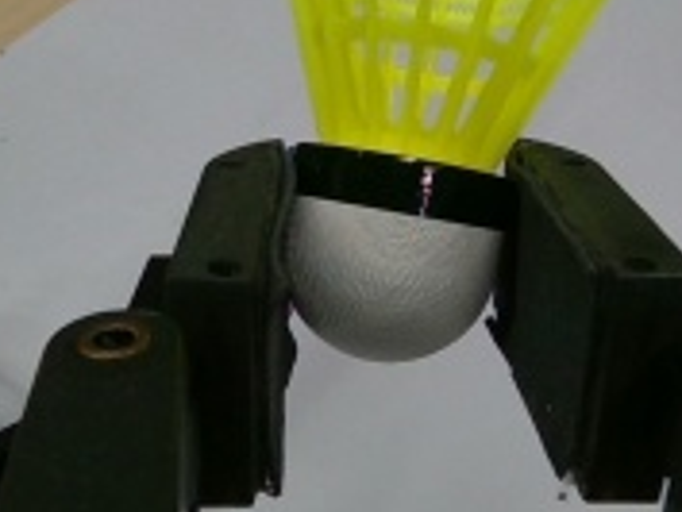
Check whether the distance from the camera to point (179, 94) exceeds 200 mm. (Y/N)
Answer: Y
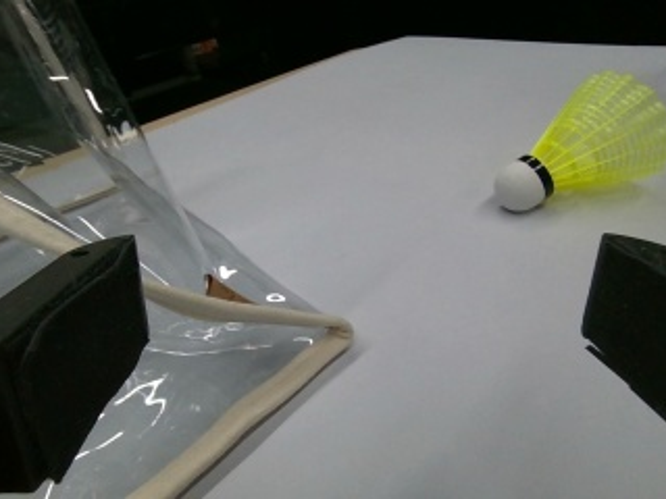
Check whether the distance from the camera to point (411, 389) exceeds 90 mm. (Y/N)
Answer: Y
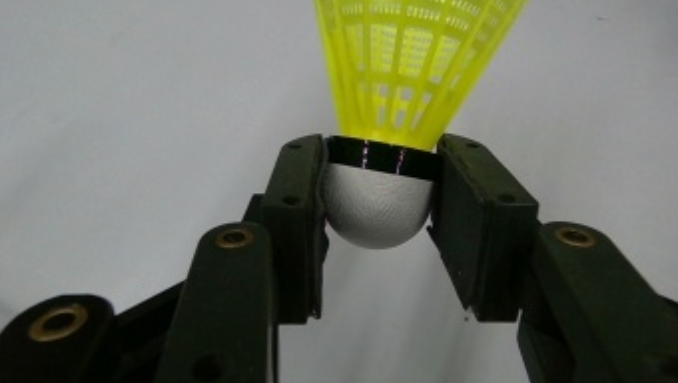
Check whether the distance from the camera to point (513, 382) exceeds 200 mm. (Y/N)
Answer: N
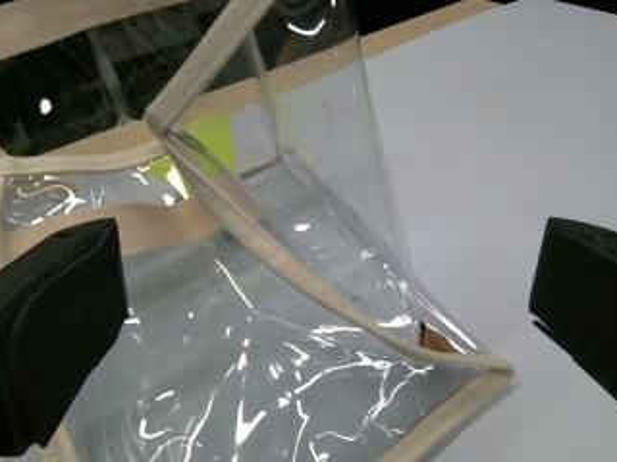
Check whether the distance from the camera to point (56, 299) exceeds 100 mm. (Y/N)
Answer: N
